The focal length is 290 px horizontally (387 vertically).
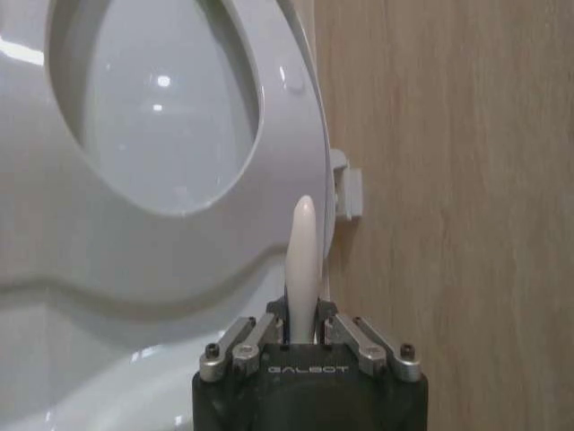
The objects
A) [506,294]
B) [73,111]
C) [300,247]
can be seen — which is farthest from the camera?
[506,294]

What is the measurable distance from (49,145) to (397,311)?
0.647m

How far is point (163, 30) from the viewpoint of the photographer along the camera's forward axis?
0.382 metres

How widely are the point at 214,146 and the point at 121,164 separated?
0.367 feet

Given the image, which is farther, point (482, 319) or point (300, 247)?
point (482, 319)

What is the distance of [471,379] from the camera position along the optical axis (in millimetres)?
525

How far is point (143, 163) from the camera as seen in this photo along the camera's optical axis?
34.2 centimetres

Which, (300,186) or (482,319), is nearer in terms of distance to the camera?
(300,186)

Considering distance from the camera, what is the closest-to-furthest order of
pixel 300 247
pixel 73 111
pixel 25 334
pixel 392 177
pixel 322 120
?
pixel 300 247, pixel 25 334, pixel 73 111, pixel 322 120, pixel 392 177

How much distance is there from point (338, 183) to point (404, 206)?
17.4 cm

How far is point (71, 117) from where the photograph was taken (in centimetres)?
31.1

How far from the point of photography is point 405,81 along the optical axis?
24.84 inches

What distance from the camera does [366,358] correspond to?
12.0 centimetres

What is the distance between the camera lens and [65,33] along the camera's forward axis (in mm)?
306

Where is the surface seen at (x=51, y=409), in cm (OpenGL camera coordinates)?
(-21.2, -12.8, -25.7)

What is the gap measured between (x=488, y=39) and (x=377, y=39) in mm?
259

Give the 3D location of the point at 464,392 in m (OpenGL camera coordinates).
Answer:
(0.327, -0.245, -0.536)

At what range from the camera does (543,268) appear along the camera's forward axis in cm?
43.3

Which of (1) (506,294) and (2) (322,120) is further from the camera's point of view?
(1) (506,294)

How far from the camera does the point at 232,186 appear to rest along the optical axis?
31.8cm

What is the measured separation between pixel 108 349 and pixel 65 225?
0.347 ft

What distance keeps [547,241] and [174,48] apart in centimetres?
57.5

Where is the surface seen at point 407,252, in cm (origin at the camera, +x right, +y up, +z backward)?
(26.0, -5.7, -63.7)
